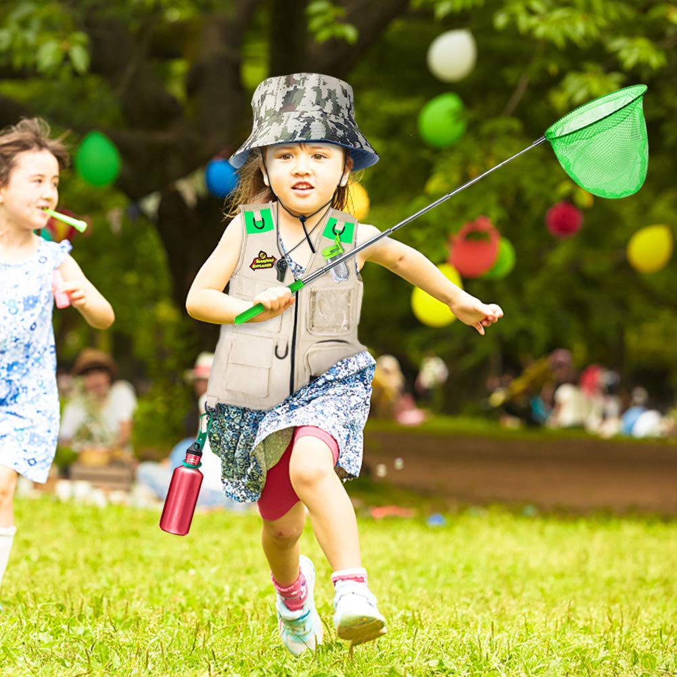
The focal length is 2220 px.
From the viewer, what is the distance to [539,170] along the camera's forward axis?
17.1 metres

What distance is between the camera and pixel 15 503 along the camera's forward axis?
16.6 m

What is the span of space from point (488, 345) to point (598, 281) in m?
2.11

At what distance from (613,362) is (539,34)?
5275cm

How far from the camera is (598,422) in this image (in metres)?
52.5

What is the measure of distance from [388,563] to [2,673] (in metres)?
6.69

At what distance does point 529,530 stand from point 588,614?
8.22 m

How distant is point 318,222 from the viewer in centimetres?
692

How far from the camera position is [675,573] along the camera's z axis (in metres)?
13.3

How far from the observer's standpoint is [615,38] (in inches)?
620

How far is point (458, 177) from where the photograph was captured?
16.7 metres

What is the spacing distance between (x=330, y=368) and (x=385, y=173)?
52.2 feet

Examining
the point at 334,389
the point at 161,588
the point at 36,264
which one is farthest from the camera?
the point at 161,588

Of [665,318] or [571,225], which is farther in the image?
[665,318]

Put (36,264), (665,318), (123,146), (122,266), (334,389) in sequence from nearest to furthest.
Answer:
(334,389)
(36,264)
(123,146)
(122,266)
(665,318)

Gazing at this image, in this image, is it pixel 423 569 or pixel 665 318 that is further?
pixel 665 318

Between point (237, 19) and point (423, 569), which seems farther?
point (237, 19)

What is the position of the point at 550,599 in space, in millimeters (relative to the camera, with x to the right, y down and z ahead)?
(1006, 1237, 10494)

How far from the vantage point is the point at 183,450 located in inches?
680

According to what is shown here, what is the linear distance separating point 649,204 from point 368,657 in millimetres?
22982

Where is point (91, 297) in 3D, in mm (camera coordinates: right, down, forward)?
(-879, -147, 7884)

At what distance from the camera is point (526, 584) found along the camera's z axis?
37.8 feet

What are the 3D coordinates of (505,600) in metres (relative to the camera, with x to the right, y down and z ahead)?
(0.76, 1.20, 10.11)
